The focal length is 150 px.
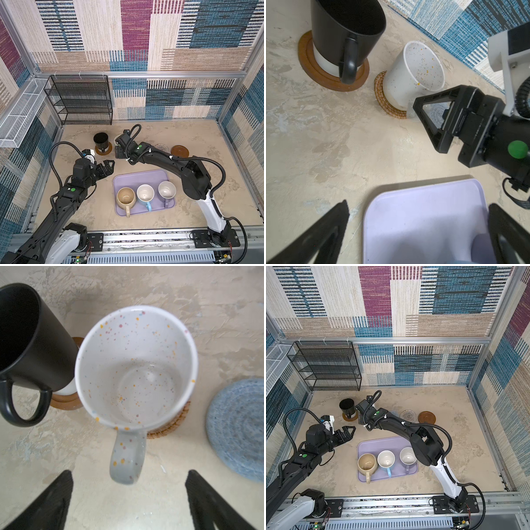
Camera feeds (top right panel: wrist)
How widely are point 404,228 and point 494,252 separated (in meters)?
0.193

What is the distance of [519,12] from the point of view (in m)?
0.404

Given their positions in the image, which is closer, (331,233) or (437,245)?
(331,233)

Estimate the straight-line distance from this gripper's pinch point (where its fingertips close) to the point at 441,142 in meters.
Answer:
0.072

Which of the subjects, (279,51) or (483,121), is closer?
(483,121)

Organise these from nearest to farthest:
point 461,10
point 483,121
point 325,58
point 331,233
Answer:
point 331,233 → point 483,121 → point 325,58 → point 461,10

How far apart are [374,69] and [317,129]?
15.9 cm

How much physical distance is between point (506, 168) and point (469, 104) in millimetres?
67

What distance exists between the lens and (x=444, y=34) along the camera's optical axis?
1.605 ft

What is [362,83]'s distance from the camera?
0.285 m

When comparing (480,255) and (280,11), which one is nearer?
(280,11)

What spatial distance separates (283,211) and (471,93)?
23.9cm

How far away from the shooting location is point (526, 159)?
0.376 ft

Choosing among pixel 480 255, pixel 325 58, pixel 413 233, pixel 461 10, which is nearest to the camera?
pixel 325 58

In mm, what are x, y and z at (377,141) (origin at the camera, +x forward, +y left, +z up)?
(272, 35, -15)

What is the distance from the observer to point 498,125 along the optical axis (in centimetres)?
13.5

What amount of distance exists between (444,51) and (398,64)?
339mm

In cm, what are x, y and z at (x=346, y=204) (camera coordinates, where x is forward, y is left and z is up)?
(10.1, 3.2, -4.3)

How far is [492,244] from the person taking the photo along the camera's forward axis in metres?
0.083

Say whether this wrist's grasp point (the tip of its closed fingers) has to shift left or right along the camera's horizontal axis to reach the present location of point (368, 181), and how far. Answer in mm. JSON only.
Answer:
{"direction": "left", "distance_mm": 56}

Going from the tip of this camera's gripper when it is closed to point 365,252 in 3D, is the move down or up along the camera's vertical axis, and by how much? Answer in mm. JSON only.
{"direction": "down", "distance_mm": 105}

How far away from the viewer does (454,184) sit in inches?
12.99

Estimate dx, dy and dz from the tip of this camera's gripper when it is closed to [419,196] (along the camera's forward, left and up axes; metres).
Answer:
(0.183, -0.029, -0.065)

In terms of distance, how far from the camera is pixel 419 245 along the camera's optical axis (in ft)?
0.828

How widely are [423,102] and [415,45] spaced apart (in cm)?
12.1

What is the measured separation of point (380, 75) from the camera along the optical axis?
0.312m

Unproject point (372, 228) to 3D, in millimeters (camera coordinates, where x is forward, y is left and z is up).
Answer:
(225, 35, -130)
